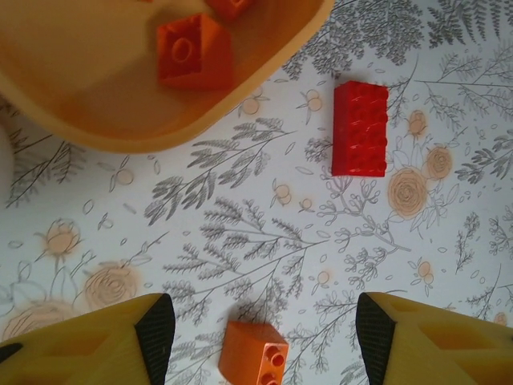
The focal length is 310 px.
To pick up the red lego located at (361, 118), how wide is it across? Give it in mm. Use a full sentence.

In reality, the red lego located at (361, 118) is 35 millimeters wide.

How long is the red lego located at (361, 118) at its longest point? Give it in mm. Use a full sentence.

The estimate for the length of the red lego located at (361, 118) is 62 millimeters.

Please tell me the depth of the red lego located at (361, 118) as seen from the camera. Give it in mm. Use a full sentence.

The photo places the red lego located at (361, 118) at a depth of 209 millimeters.

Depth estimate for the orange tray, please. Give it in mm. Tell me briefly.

The camera depth at the orange tray is 168 millimeters.

